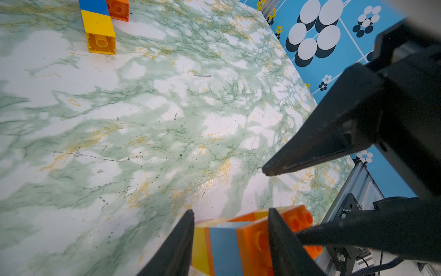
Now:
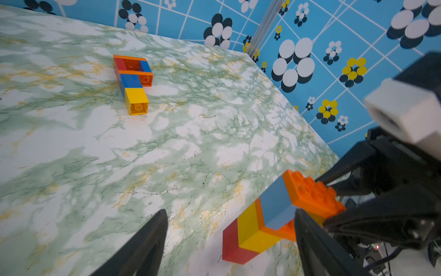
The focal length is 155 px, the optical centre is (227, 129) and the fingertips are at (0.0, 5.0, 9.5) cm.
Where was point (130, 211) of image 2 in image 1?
[68, 178]
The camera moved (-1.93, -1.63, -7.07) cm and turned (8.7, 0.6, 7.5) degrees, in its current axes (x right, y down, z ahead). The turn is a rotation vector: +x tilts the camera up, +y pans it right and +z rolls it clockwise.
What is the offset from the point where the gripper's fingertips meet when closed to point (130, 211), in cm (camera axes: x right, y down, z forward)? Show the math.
Same point in image 1: (68, 178)
Lens distortion: small
Without the rotation = (68, 178) rotated by (-8.7, -0.6, -7.5) degrees = (63, 229)
Parallax in x = 63 − 130 = -67 px
Pixels from centre = 63 − 227 = -164 px
Depth = (focal length × move right − pixels from centre × move ahead) / parallax = (155 × (-1.93) − (-164) × (-7.07)) / (-67) = (-299.15 − 1159.48) / (-67) = -1458.63 / (-67) = 21.8 cm
Right of the camera ≈ -13.7 cm
Down from the camera ≈ 10.8 cm
From the fingertips = (right, down, depth) − fingertips = (-13.7, 10.8, 21.8) − (0.0, 5.0, 9.5) = (-13.7, 5.8, 12.3) cm
Between the fingers? no
